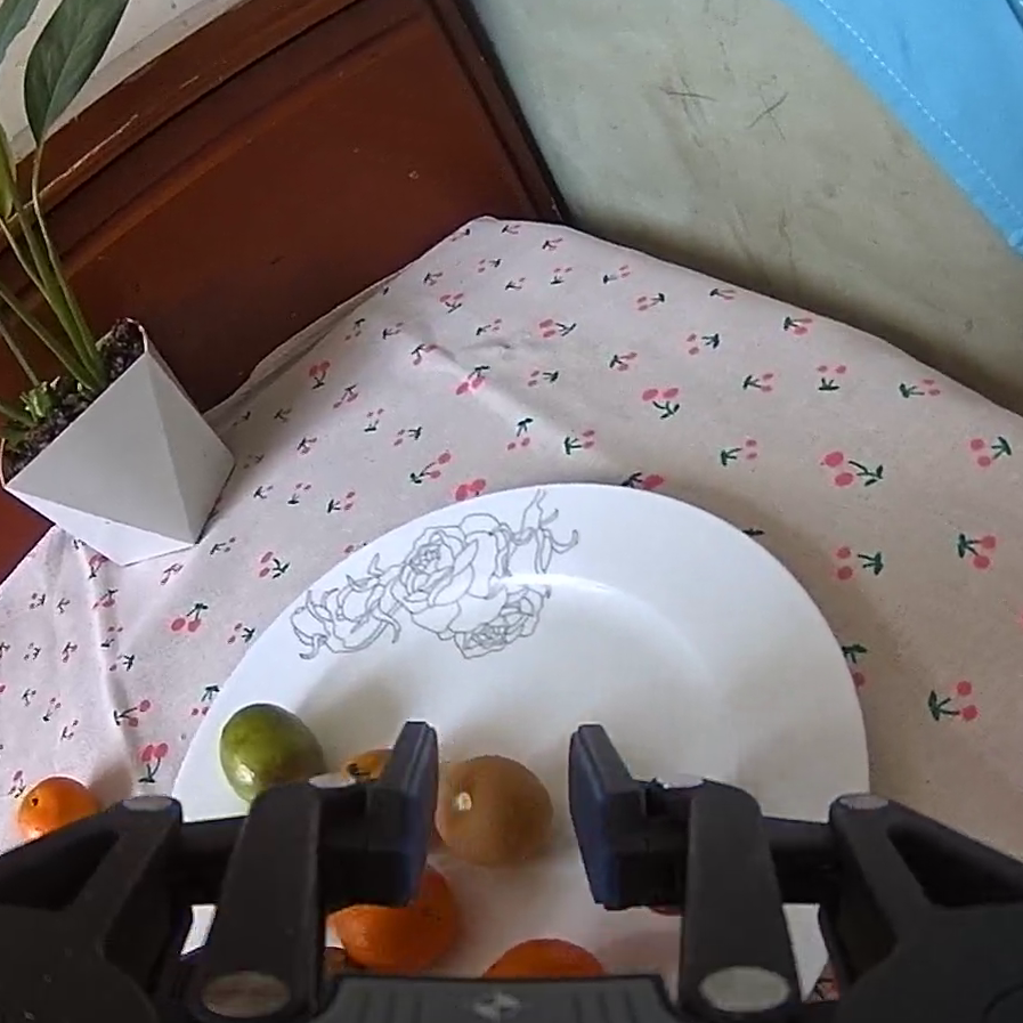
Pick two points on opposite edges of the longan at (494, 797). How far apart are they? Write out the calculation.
True span ≈ 2.7 cm
Edge pixels: (494, 755), (494, 868)
Span in pixels = 868 - 755 = 113 px
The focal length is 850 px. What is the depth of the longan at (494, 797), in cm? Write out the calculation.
Depth = focal length * true span / span in pixels = 850 * 2.7 / 113 = 20.3 cm
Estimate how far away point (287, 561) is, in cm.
33.6
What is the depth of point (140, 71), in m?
0.32
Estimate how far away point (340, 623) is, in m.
0.28
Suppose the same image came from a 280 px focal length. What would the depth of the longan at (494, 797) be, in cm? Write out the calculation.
Depth = focal length * true span / span in pixels = 280 * 2.7 / 113 = 6.7 cm
